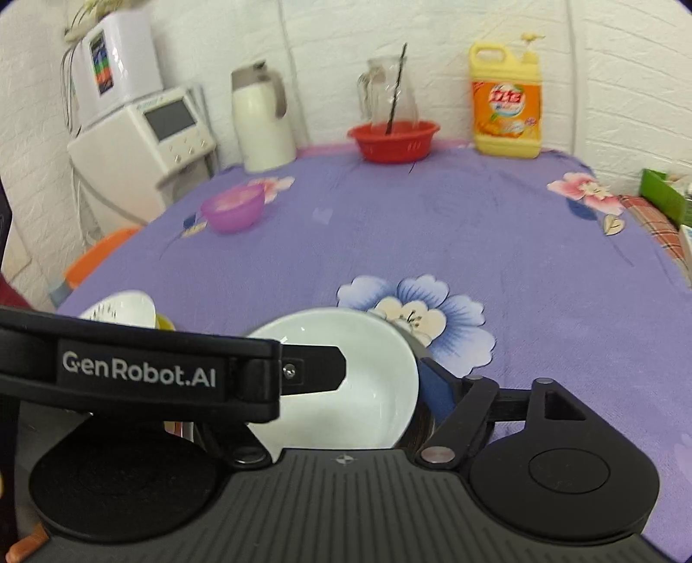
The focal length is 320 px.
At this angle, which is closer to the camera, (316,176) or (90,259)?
(316,176)

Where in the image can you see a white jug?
[261,125]

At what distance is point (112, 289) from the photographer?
1.255ft

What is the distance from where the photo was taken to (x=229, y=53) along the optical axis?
646 millimetres

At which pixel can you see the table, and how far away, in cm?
[432, 225], 36.7 cm

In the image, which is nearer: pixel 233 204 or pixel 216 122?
pixel 233 204

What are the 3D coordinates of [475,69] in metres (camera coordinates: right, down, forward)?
(0.245, -0.401, 0.478)

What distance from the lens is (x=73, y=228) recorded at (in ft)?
2.63

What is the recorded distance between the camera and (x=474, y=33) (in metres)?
0.49

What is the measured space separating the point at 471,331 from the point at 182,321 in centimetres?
27.0

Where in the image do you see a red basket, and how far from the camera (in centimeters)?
(393, 138), 52.2 centimeters

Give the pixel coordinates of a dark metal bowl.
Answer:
(422, 416)

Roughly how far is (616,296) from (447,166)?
0.39m

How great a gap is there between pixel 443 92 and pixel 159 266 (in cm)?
65.6

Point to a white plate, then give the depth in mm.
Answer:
(125, 309), 271 mm

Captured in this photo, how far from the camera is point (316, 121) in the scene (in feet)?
2.38

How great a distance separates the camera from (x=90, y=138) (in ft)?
2.04

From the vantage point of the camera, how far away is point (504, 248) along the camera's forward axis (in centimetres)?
30.8

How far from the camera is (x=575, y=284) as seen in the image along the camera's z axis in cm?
24.5

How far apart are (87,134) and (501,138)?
104.4cm

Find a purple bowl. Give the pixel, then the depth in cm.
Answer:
[235,208], 40.6 cm

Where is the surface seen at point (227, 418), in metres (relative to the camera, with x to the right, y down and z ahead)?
(-0.027, 0.031, 0.065)

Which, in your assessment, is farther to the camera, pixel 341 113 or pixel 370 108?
pixel 341 113
